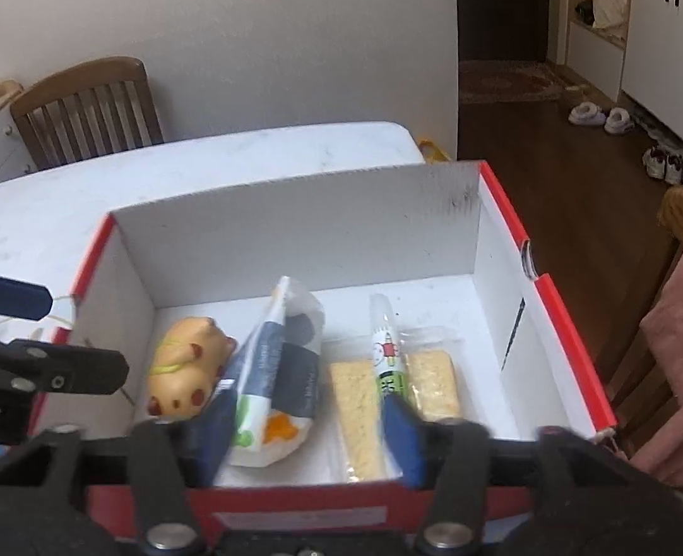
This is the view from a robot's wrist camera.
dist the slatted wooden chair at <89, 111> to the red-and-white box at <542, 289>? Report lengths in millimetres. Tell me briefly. Just about 1350 mm.
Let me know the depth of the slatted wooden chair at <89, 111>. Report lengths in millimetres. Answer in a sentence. The camera is 1170 mm from the slatted wooden chair at <89, 111>.
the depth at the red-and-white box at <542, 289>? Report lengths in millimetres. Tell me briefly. Roughly 232 mm from the viewpoint.
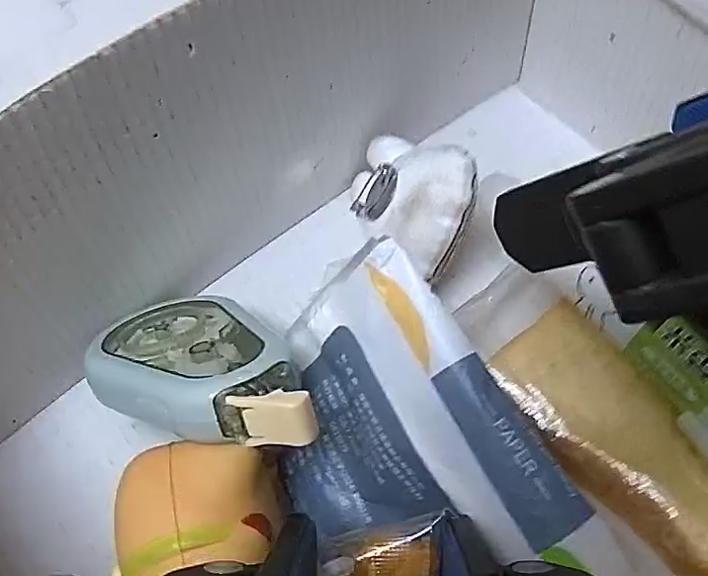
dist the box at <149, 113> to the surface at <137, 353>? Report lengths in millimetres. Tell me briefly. Just about 66 mm.
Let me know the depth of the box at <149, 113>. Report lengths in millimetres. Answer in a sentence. The camera is 189 mm from the box at <149, 113>.
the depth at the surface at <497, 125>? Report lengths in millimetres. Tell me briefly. Roughly 297 mm from the viewpoint.
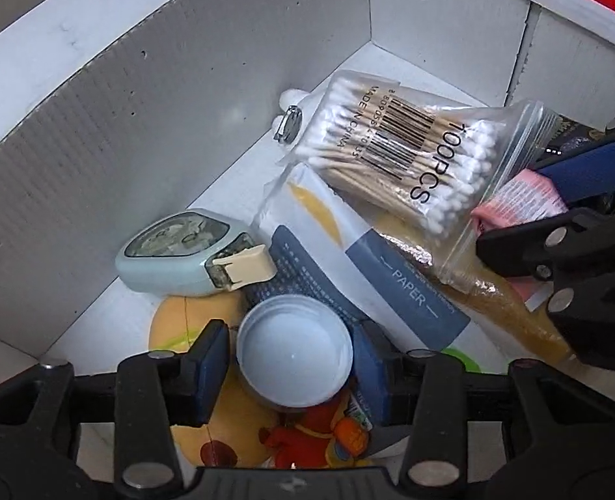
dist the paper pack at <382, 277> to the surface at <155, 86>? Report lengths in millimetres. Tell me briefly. Just about 122 mm.
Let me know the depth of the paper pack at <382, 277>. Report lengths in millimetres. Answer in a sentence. The camera is 156 mm from the paper pack at <382, 277>.
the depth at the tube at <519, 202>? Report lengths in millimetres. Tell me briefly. Roughly 157 mm from the viewpoint.
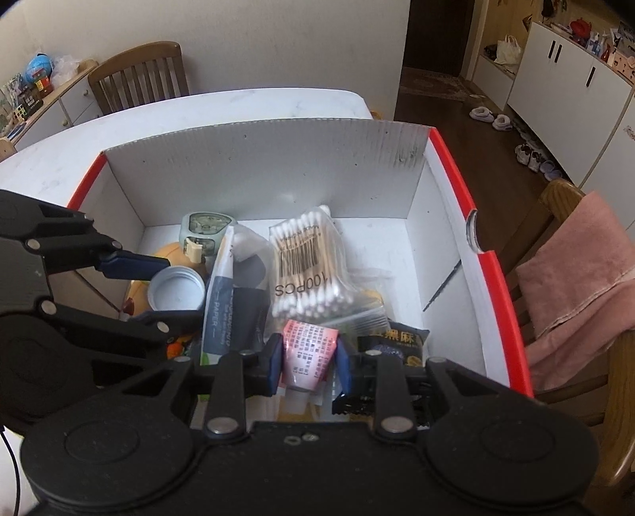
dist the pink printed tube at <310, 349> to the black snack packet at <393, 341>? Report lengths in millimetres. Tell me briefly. Just about 59 mm.
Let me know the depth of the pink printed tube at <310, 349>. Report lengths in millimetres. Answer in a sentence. The camera is 131 mm from the pink printed tube at <310, 349>.
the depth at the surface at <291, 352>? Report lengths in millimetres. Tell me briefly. Roughly 131 mm from the viewpoint.
